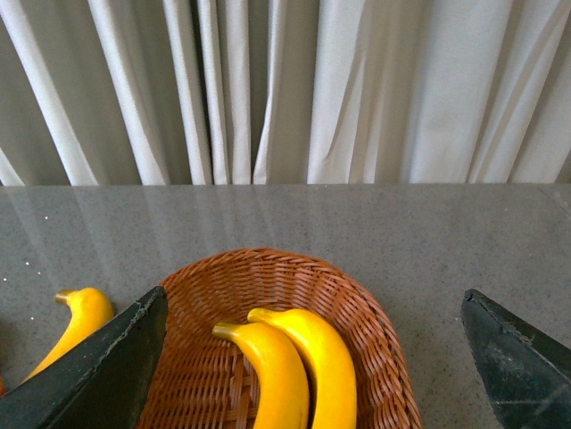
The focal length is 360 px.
<question>What's the hand-relative offset to the banana basket at (205, 386)?
(1) right: 3.2 inches, up: 8.6 inches and forward: 4.8 inches (2) left: 3.2 inches, up: 8.6 inches and forward: 4.8 inches (3) left: 3.2 inches, down: 8.6 inches and forward: 4.8 inches (4) right: 3.2 inches, down: 8.6 inches and forward: 4.8 inches</question>
<answer>3</answer>
